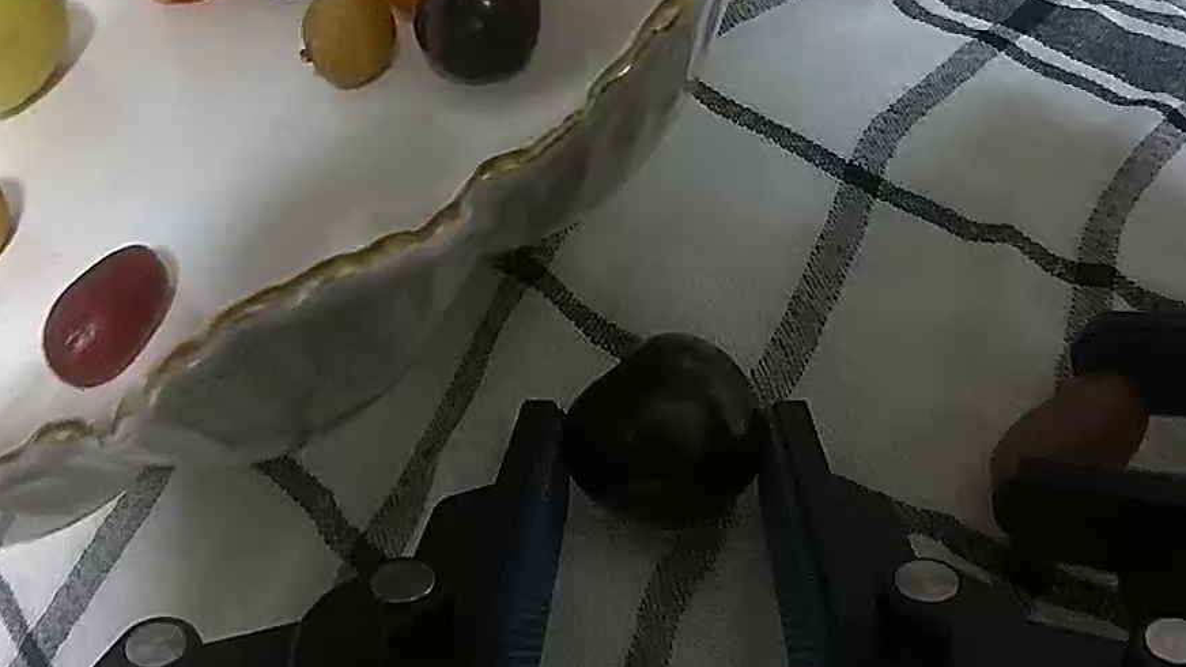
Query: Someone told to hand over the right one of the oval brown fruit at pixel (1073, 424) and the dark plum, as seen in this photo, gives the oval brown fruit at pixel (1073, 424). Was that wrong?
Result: no
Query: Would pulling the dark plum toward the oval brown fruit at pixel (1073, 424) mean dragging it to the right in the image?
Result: yes
